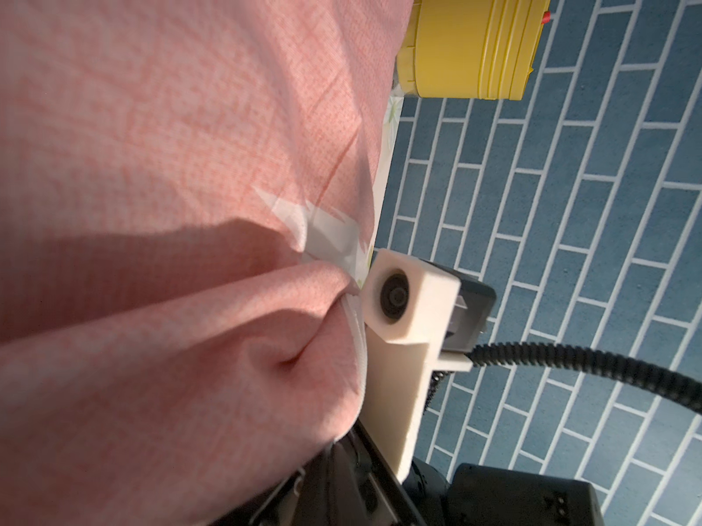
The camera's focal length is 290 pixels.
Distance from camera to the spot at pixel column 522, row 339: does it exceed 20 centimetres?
yes
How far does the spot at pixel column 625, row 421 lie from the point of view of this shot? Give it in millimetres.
Somewhere near 450 millimetres.
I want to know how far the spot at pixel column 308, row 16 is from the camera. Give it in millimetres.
The camera is 81 millimetres from the spot at pixel column 308, row 16.
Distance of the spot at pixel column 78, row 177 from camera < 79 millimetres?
yes
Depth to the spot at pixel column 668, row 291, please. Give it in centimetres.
Roughly 42.2 centimetres.
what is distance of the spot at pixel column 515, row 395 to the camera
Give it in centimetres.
Approximately 50.2 centimetres.
